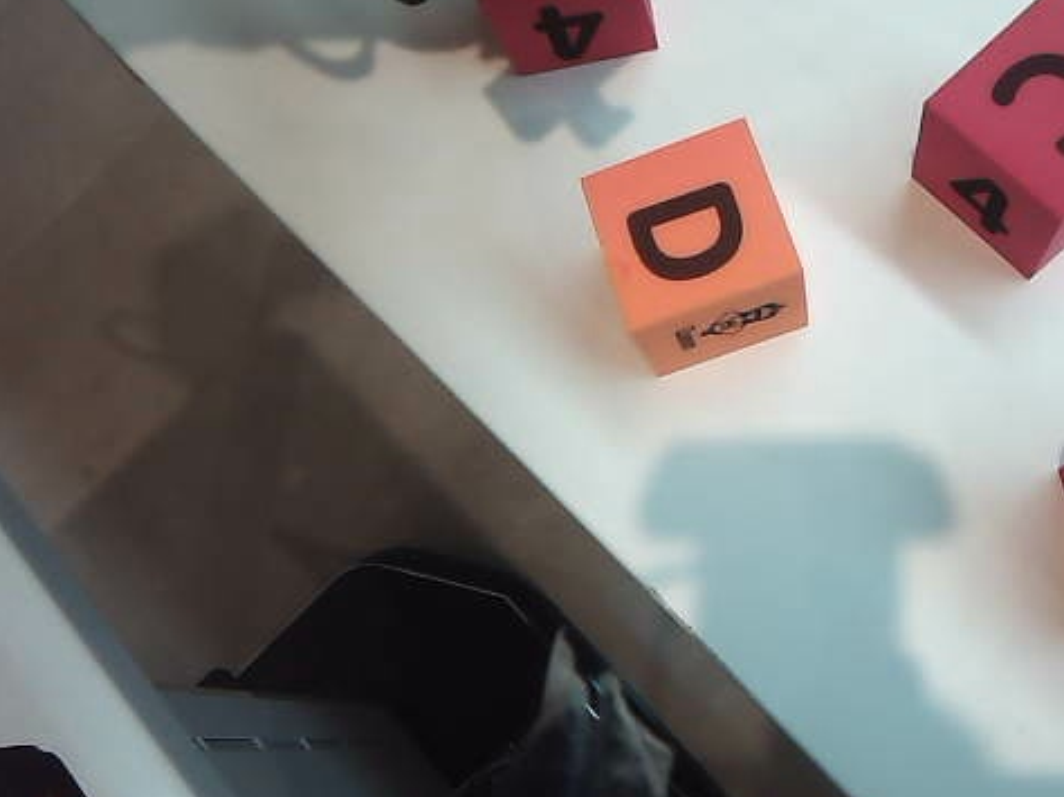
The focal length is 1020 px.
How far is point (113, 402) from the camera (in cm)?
121.5
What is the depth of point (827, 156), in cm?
33.9
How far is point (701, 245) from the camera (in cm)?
28.1
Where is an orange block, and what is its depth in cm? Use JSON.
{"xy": [703, 266], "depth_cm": 27.9}
